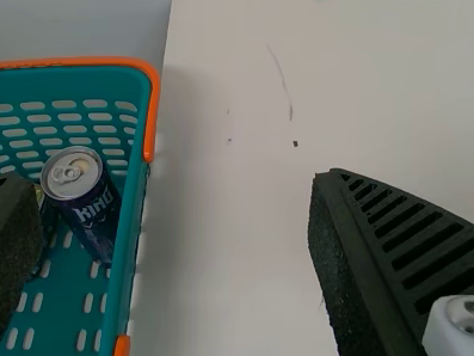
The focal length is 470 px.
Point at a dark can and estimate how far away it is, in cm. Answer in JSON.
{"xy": [77, 182], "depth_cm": 39.7}
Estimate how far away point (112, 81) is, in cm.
44.4
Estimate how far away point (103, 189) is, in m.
0.400
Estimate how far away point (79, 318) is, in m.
0.483
